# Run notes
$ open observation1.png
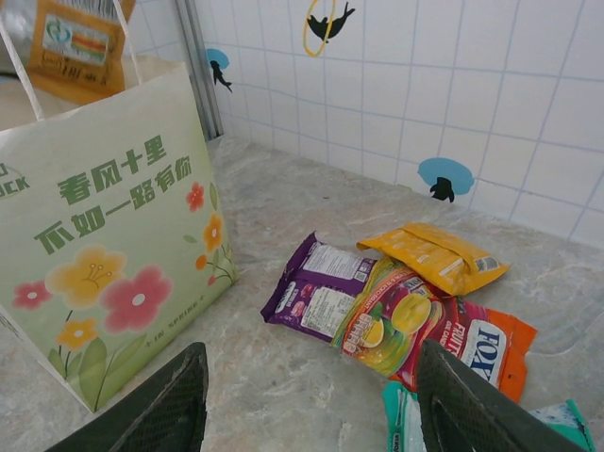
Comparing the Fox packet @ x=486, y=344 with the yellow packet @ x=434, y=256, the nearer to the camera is the Fox packet.
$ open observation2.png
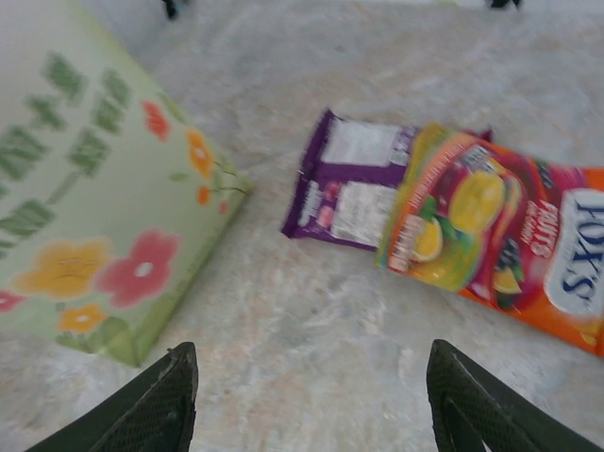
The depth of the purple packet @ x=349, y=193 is 12.2 inches.
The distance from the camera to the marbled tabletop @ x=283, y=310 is 12.2 inches.
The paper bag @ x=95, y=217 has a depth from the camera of 8.4 inches.
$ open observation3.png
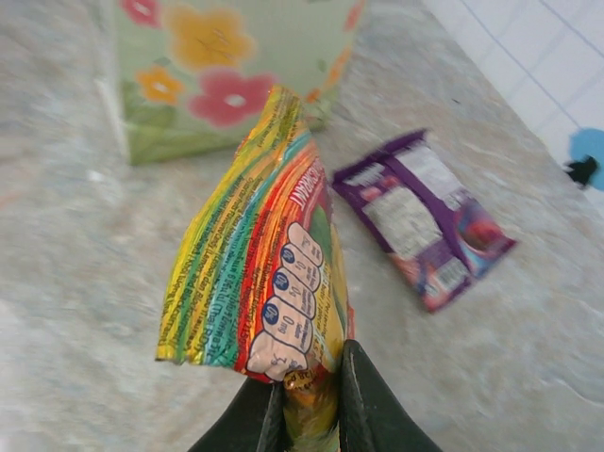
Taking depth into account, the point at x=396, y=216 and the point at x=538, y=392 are 7.4 inches apart.
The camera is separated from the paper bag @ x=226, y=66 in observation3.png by 9.4 inches.
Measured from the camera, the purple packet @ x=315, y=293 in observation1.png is 15.9 inches away.
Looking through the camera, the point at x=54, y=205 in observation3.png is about 11.3 inches away.
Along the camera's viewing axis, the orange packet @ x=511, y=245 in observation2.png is 9.5 inches out.
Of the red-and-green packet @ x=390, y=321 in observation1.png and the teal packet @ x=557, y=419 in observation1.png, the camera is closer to the teal packet.
